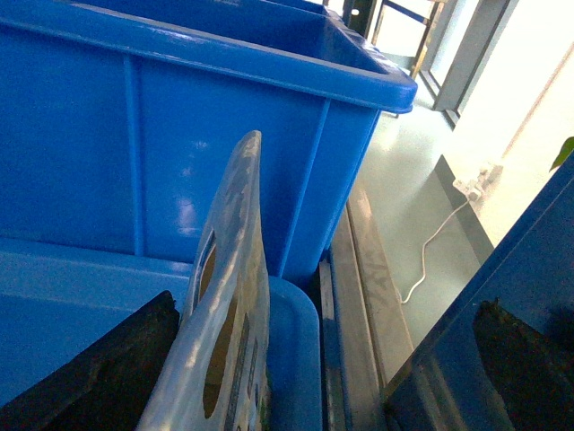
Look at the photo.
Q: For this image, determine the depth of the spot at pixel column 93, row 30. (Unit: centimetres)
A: 15.9
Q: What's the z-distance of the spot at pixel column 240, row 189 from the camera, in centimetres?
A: 10.0
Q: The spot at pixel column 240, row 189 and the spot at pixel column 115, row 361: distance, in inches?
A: 2.0
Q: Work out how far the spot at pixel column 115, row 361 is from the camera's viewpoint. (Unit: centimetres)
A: 7.1
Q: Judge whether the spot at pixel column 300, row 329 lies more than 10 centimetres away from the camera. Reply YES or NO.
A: YES
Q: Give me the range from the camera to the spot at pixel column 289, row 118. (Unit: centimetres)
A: 18.9
